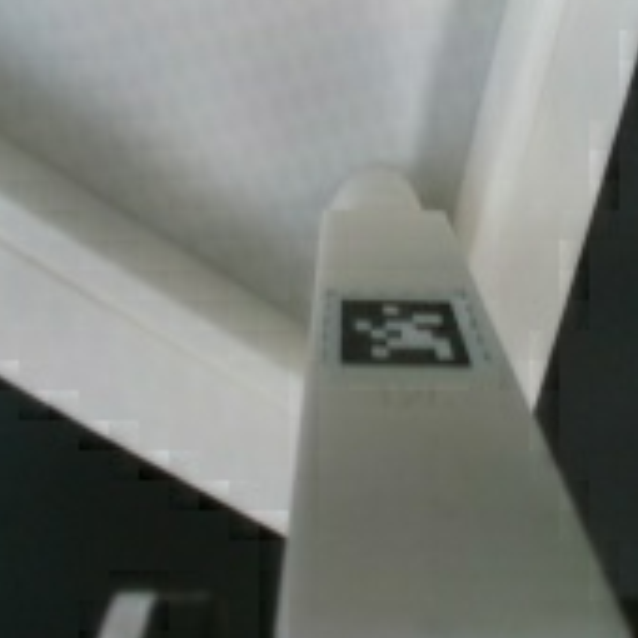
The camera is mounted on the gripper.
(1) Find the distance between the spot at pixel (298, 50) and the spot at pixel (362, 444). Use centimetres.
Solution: 11.3 cm
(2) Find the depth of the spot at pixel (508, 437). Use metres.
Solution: 0.074 m
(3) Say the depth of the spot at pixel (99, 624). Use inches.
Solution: 8.1 in
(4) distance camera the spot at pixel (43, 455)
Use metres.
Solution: 0.196 m
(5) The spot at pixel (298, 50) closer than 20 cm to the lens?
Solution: Yes
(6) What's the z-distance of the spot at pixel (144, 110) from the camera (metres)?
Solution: 0.175 m
